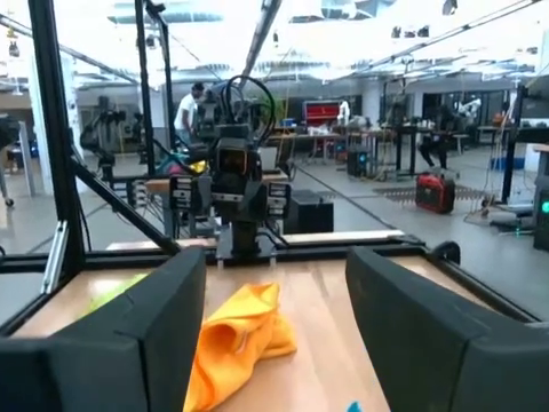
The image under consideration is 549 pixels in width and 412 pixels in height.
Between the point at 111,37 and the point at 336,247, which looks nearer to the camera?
the point at 336,247

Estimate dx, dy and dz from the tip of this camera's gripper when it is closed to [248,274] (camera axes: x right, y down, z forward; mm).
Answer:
(-51, 110, 588)

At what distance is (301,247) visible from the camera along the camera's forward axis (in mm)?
804

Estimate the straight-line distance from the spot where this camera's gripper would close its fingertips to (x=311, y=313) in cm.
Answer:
47.1

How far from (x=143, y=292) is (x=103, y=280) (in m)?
0.700

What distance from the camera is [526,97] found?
3.200 metres

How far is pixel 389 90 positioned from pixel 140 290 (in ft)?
18.145

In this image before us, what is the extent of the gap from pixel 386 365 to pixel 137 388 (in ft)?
0.185

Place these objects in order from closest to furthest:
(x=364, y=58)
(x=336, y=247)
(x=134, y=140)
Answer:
(x=336, y=247)
(x=134, y=140)
(x=364, y=58)

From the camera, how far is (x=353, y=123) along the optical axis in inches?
196.44

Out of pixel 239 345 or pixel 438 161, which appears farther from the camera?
pixel 438 161

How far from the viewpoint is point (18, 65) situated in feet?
14.249

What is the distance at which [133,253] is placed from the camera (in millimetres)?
791

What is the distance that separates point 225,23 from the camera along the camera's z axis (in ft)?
13.630

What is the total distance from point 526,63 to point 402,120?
5.148 ft

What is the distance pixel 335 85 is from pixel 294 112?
0.660 meters

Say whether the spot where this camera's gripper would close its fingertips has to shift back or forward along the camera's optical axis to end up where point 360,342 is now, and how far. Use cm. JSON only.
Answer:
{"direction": "forward", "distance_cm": 37.0}

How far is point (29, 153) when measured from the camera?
4.145 meters

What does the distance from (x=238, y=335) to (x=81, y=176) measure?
1.604 ft

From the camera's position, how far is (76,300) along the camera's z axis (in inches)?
24.12

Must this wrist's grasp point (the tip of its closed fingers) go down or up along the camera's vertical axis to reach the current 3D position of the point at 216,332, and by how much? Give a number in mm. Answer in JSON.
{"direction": "down", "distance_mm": 124}

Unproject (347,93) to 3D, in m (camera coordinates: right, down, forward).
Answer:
(0.966, -1.516, 5.062)

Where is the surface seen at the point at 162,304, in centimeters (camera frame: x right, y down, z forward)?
(-2.1, 1.9, 6.9)

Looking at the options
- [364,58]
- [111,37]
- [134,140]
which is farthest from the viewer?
[364,58]

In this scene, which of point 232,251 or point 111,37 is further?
point 111,37

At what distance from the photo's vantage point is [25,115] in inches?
174.97

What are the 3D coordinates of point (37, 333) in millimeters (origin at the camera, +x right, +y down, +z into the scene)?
(-345, 186, 511)
